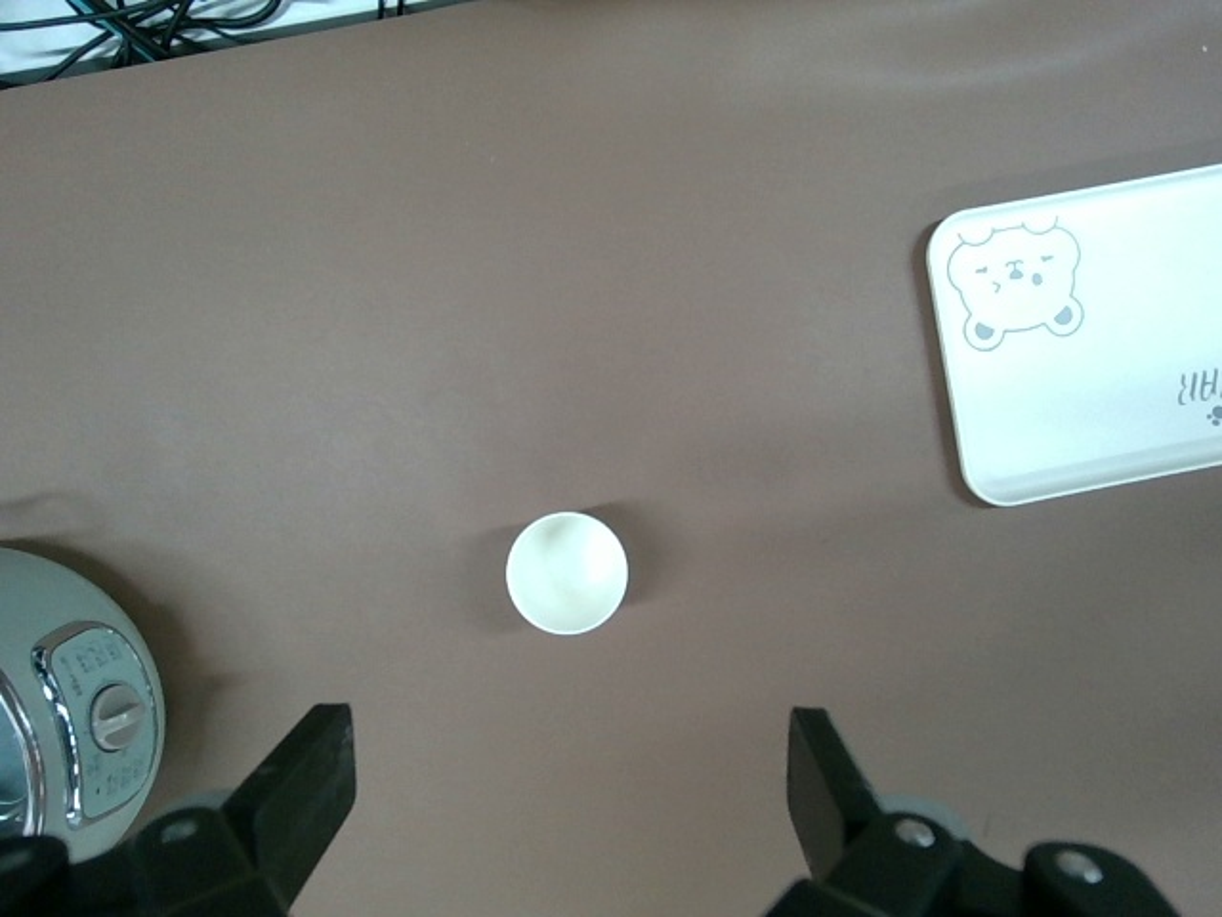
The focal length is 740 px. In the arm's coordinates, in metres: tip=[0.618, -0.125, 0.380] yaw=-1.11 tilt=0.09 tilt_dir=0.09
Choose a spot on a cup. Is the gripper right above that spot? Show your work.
Cup: pixel (566, 570)
Going straight down, the gripper lands at: (587, 551)
Gap right in the picture ≈ -0.017 m
Gap up in the picture ≈ -0.014 m
Picture right, in the arm's axes = (cos(yaw), sin(yaw)) = (cos(-1.11), sin(-1.11)) = (0.445, -0.896)
Picture up, in the arm's axes = (-sin(yaw), cos(yaw)) = (0.896, 0.445)
Move = gap right × picture right + gap up × picture up = -0.017 × (0.445, -0.896) + (-0.014) × (0.896, 0.445) = (-0.020, 0.009) m
Target = tip + move = (0.618, -0.125) + (-0.020, 0.009) = (0.598, -0.116) m
Distance to move = √((-0.020)² + 0.009²) = 0.022 m
Lined up (within 0.02 m)? 0.022 ≥ 0.02, so no
